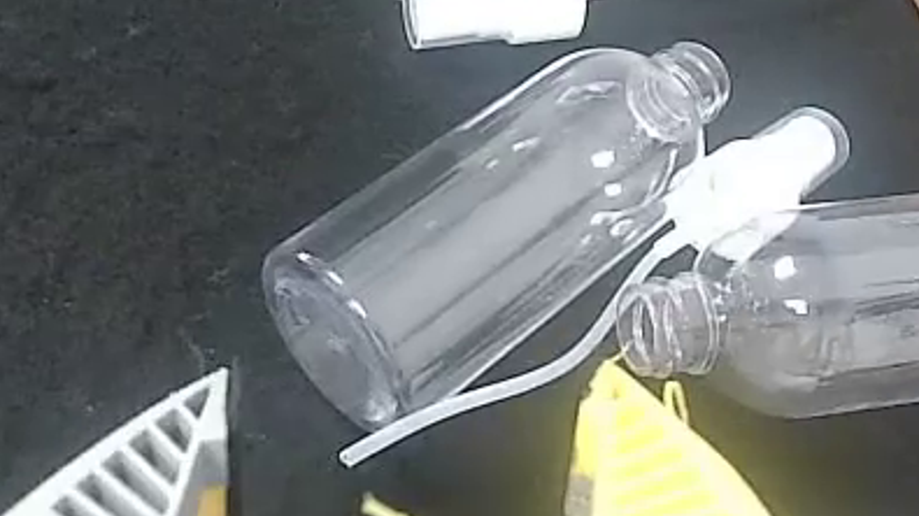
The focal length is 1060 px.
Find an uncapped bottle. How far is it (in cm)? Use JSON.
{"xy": [489, 233], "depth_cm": 19.4}
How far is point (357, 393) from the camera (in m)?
0.195
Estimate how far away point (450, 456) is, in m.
0.206
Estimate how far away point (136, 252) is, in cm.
22.4
